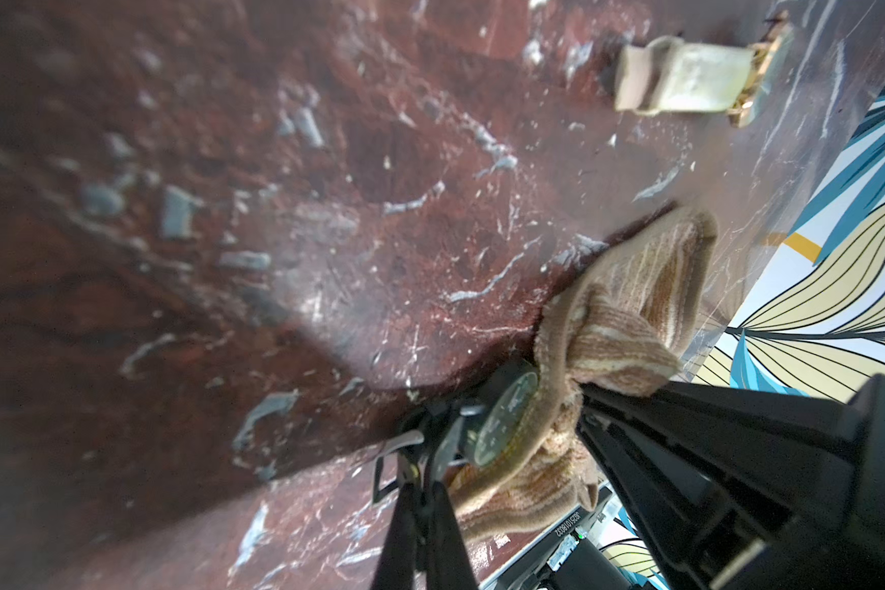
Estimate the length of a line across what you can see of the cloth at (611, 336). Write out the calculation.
True span ≈ 15.6 cm
Opposite edges: (507, 532), (680, 207)
Apparent span = √((680 − 507)² + (532 − 207)²) = 368 px
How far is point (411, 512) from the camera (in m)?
0.080
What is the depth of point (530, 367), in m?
0.125
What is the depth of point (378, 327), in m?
0.085
